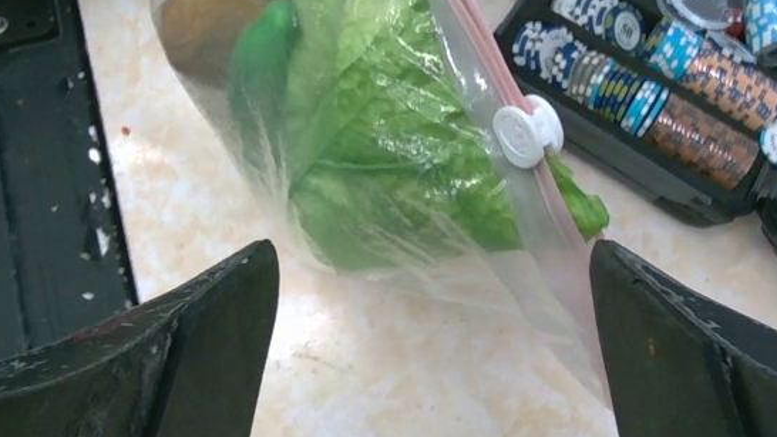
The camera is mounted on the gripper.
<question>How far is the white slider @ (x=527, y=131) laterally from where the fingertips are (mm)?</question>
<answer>Right: 22 millimetres</answer>
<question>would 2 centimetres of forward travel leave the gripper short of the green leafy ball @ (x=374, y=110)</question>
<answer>Yes</answer>
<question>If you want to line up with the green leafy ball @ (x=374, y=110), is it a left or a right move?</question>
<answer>Left</answer>
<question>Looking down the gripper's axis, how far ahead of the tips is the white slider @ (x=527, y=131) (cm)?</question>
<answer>~1.9 centimetres</answer>
